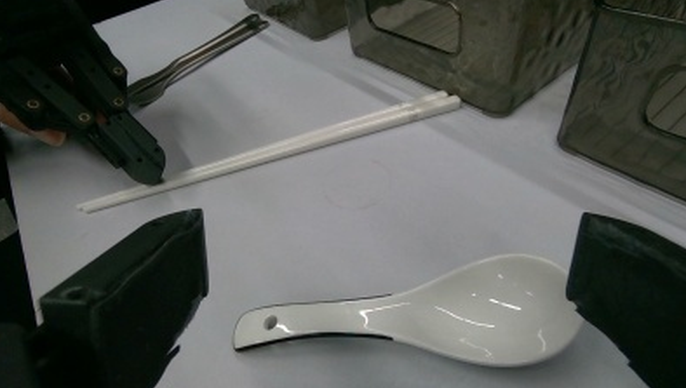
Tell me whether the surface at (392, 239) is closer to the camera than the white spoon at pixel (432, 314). no
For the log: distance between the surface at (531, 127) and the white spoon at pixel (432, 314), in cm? 13.0 cm
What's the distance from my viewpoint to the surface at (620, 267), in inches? The camera is 2.8 in from the surface at (620, 267).
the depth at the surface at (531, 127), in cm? I'd estimate 21.4 cm.
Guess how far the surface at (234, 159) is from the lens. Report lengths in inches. Close to 9.7 in.
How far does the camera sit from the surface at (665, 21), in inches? Close to 5.6 in.
